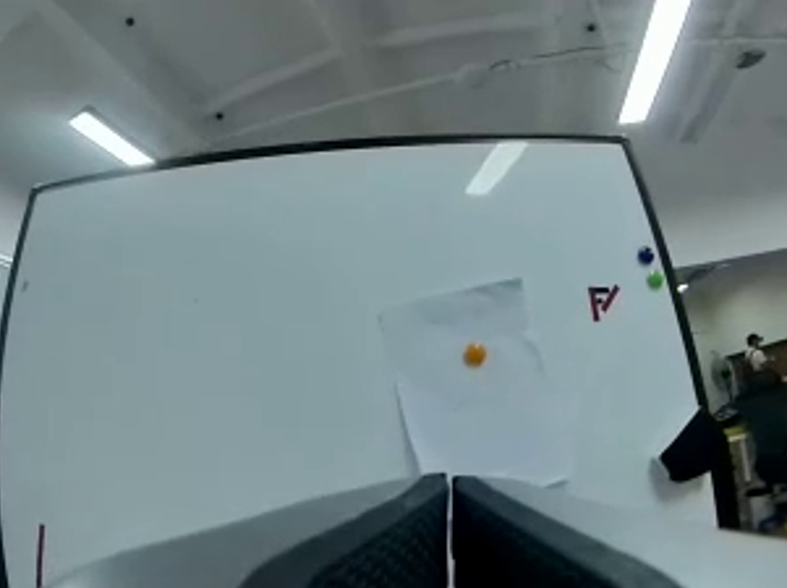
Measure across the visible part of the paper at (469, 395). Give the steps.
Real size ≈ 22.2 cm
Edges: (400, 414), (547, 375)
Size in the image = √((547 - 400)² + (414 - 375)²) = 152 px
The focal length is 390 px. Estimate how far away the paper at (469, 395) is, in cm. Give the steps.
Distance from the camera = focal length × real size / size in the image = 390 × 22.2 / 152 = 57.0 cm
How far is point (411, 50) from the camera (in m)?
2.941
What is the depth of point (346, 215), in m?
0.629
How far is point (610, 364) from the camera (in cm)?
59.1
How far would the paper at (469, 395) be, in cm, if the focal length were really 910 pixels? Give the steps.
Distance from the camera = focal length × real size / size in the image = 910 × 22.2 / 152 = 132.9 cm
